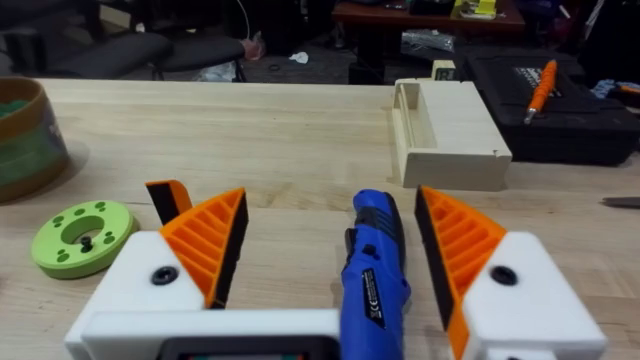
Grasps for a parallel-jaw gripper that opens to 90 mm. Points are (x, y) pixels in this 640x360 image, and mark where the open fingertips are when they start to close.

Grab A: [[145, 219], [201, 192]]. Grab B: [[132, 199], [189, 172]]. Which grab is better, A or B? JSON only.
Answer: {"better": "A", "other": "misses"}

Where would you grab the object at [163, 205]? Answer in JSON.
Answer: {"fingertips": [[149, 216], [197, 193]]}

